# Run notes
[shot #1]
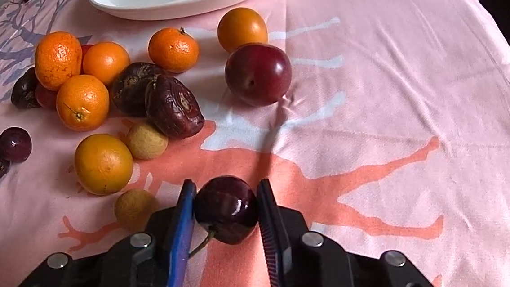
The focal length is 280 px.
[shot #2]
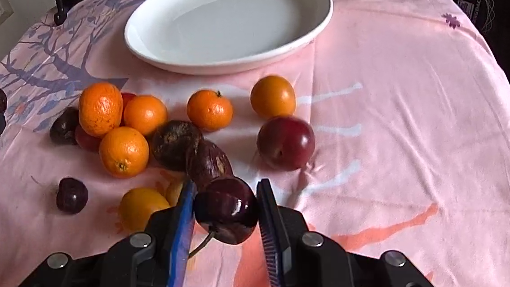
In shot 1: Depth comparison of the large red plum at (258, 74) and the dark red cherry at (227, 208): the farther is the large red plum.
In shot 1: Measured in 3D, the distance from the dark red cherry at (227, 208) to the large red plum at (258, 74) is 8.1 cm.
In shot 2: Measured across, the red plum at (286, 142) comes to 4.0 cm.
